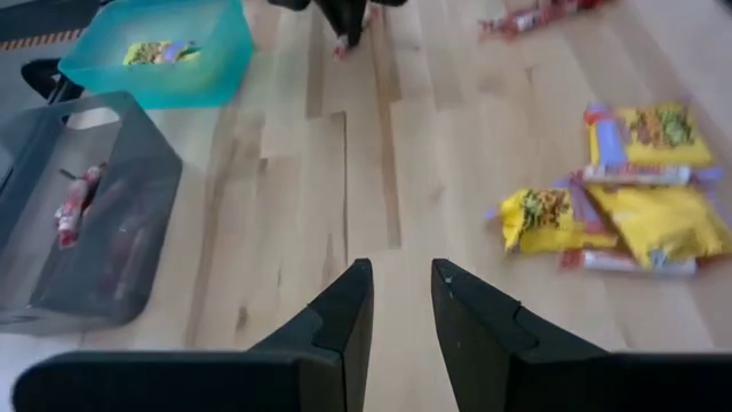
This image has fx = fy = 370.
Query: Hey, is the yellow packet near x=669, y=223 within 9.7cm of your fingertips right now?
A) Yes
B) No
Result: B) No
